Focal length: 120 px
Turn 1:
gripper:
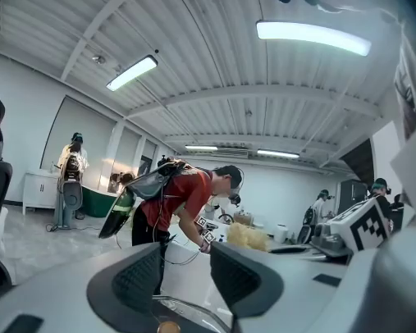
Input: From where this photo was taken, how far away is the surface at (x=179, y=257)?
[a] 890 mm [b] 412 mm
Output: a
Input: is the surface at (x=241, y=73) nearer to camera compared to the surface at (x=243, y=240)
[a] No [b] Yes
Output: a
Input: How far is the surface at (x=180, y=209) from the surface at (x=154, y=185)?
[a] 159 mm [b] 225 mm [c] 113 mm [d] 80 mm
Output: b
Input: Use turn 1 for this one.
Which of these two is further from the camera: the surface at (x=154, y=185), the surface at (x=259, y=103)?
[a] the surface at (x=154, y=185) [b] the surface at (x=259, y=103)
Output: b
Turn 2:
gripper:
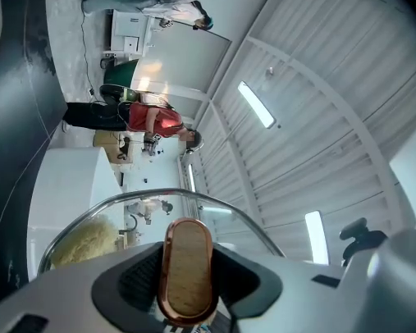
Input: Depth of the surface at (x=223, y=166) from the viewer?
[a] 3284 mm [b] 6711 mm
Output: a
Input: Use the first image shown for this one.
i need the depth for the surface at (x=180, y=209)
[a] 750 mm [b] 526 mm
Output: a
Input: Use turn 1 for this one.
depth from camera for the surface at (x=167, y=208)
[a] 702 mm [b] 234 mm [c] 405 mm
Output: a
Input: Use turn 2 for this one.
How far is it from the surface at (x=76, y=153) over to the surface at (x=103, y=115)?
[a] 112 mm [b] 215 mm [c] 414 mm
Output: c
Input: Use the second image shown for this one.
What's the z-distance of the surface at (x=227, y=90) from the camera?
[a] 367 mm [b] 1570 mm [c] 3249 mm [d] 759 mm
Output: c
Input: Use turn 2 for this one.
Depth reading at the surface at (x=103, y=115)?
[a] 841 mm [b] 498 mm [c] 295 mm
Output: a
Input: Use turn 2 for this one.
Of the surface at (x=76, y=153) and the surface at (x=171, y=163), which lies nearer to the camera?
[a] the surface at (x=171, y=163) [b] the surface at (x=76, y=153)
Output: b
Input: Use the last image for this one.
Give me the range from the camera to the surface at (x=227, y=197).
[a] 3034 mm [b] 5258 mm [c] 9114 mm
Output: a
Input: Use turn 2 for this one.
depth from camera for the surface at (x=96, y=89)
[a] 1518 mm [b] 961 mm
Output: a
